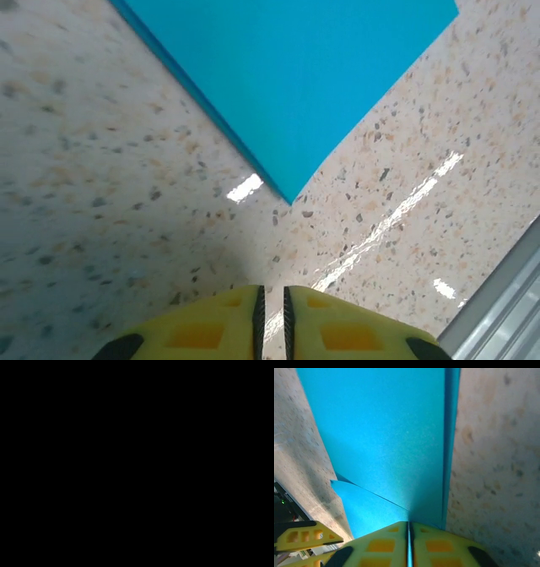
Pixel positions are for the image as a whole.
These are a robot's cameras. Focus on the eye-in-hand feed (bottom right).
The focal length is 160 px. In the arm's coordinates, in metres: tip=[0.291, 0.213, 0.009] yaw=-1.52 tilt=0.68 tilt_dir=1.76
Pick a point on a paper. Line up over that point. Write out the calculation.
Paper: at (386, 442)
Where the gripper would land: (412, 527)
Error right in the picture ≈ -0.012 m
Error up in the picture ≈ 0.050 m
Picture right, in the arm's axes = (cos(yaw), sin(yaw)) = (cos(-1.52), sin(-1.52)) = (0.051, -0.999)
Picture up, in the arm's axes = (-sin(yaw), cos(yaw)) = (0.999, 0.051)
Move = error right × picture right + error up × picture up = -0.012 × (0.051, -0.999) + 0.050 × (0.999, 0.051) = (0.049, 0.015) m
Goal = tip + move = (0.291, 0.213) + (0.049, 0.015) = (0.340, 0.228) m
Length of the move = √(0.049² + 0.015²) = 0.051 m
Already lined up (within 0.02 m)? 0.051 ≥ 0.02, so no
